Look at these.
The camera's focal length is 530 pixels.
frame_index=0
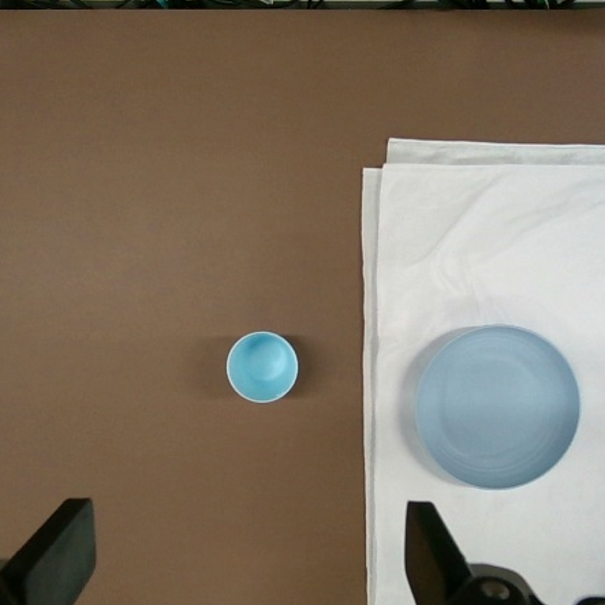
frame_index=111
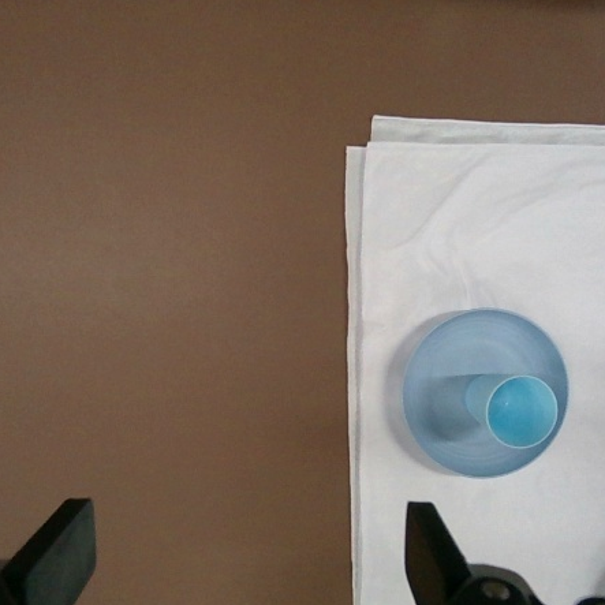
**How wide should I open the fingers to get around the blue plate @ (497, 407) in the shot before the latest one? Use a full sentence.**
The estimated width of the blue plate @ (497, 407) in the shot before the latest one is 21.2 centimeters.

